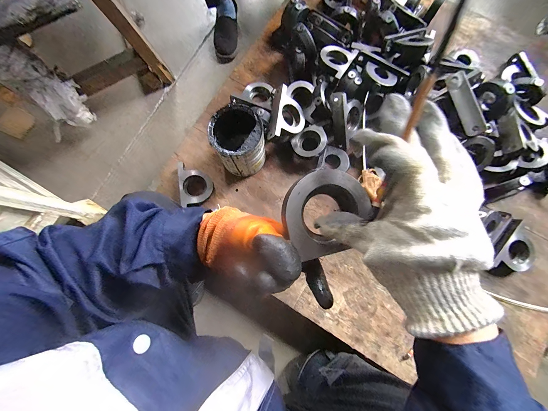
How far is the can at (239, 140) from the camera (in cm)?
62.9
